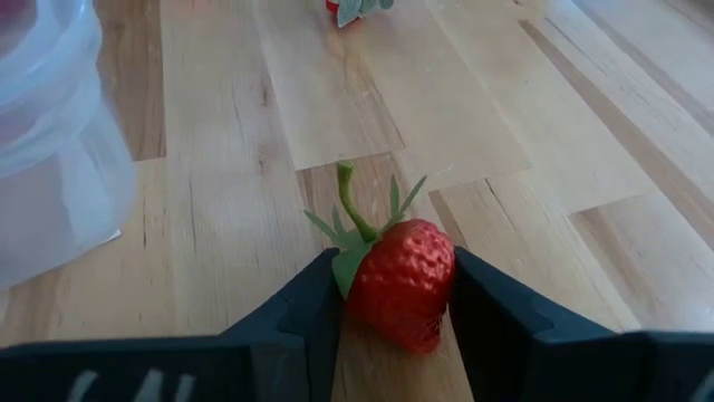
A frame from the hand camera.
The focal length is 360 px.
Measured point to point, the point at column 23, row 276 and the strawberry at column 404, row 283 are 11 centimetres apart.
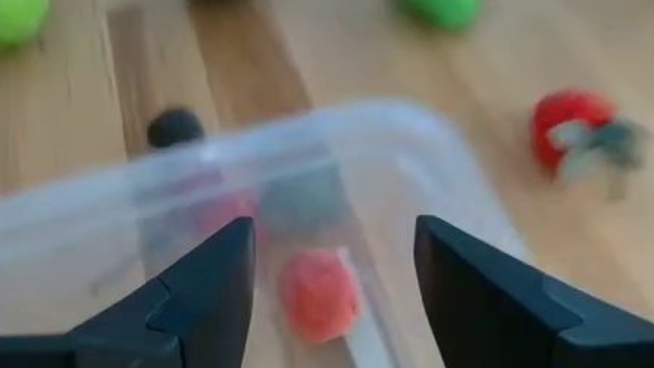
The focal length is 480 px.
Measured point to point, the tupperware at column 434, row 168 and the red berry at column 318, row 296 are 8 centimetres apart.
